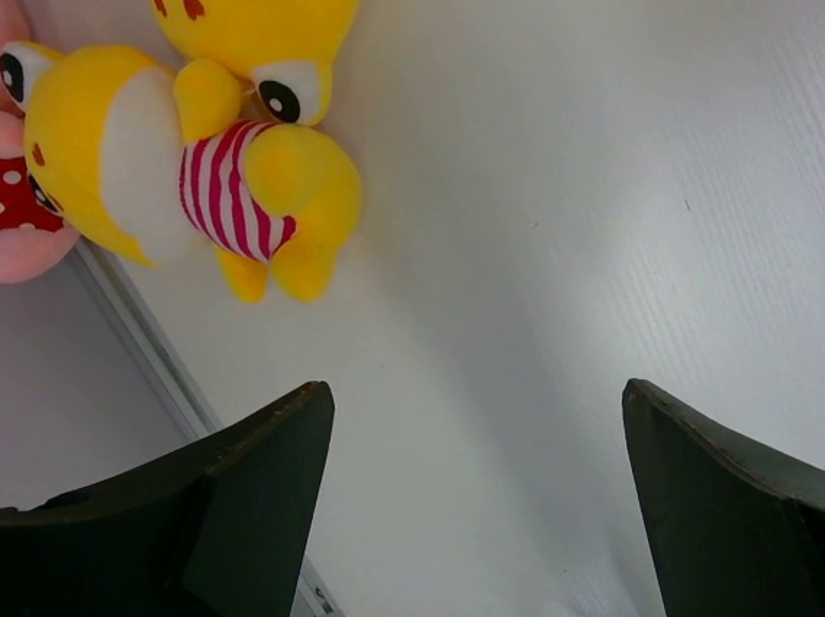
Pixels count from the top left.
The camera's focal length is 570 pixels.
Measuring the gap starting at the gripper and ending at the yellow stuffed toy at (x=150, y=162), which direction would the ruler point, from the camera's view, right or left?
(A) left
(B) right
(A)
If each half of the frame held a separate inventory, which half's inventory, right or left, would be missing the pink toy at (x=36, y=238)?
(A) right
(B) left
(A)
